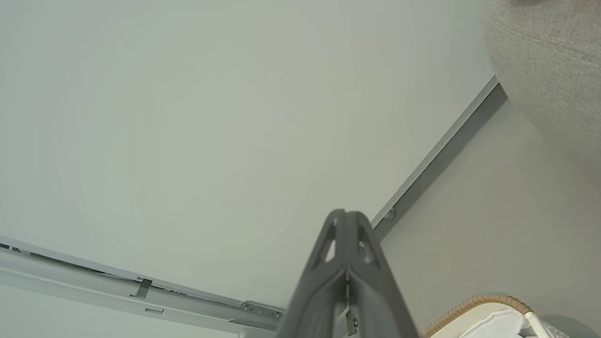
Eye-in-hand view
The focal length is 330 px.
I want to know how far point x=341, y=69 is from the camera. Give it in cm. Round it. 60
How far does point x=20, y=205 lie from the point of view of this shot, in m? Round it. 0.68
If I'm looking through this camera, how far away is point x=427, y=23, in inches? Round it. 22
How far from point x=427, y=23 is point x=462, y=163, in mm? 306
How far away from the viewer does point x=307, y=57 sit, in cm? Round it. 58
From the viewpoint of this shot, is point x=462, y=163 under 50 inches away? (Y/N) Y.
